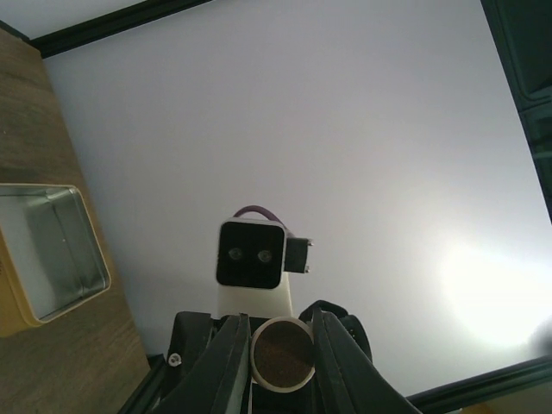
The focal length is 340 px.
For my depth test, please say which of the surface at (243, 308) and the surface at (95, 171) is the farther object.
surface at (95, 171)

From this vantage point, how far off is the surface at (288, 83)? Measure in cm.
76.1

Taking depth into account, what's the distance between the surface at (144, 154) and the surface at (367, 272)? Measure in cm.
57.6

Along the viewing direction, how far away is the surface at (335, 151)? Measure in cm.
77.0

Along the viewing direction, how far away is the surface at (367, 272)? Measure in cm.
78.5

Work out how far the surface at (144, 154) is from the camera's viewpoint. Measure in cm.
75.7

How far from the camera would you say the surface at (75, 153) is? Measure in cm.
69.9

